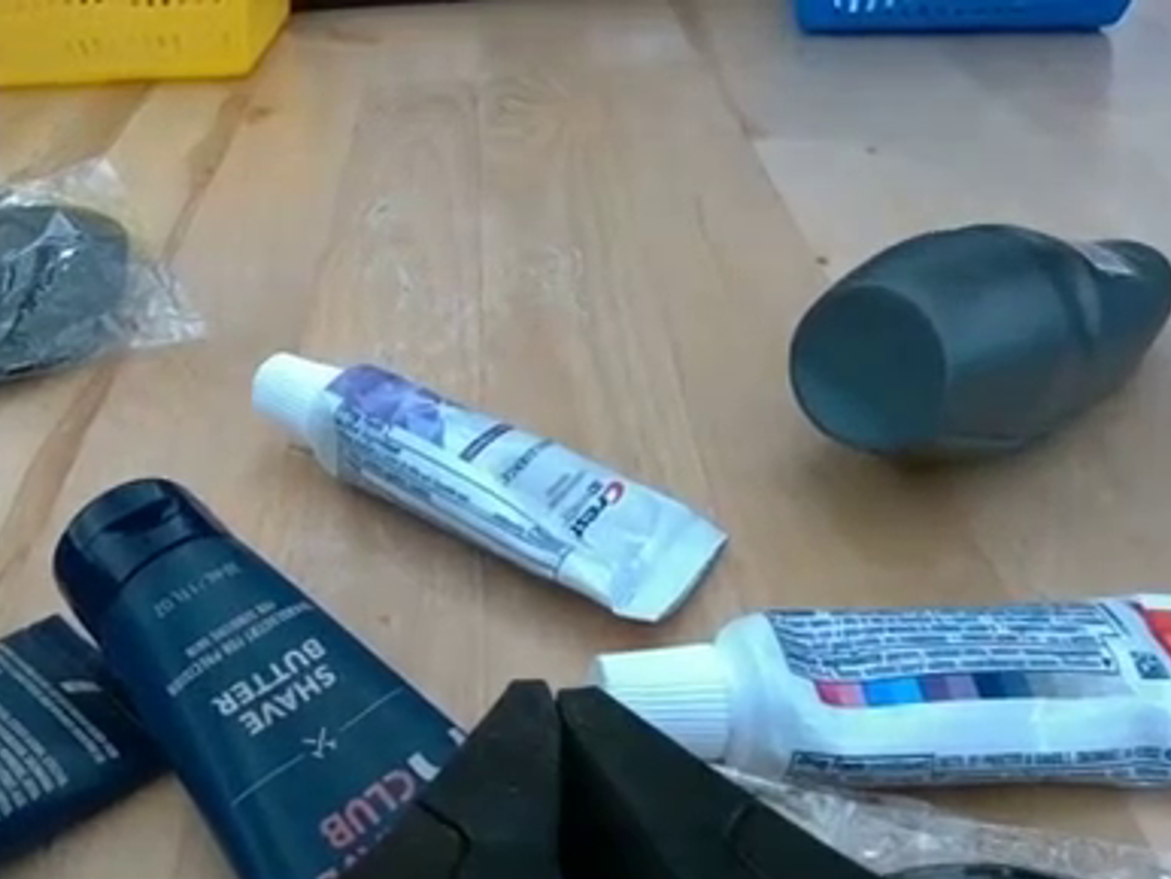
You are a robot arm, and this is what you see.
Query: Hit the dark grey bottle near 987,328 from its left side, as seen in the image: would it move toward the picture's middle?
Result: no
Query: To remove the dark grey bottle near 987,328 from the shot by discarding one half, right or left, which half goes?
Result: right
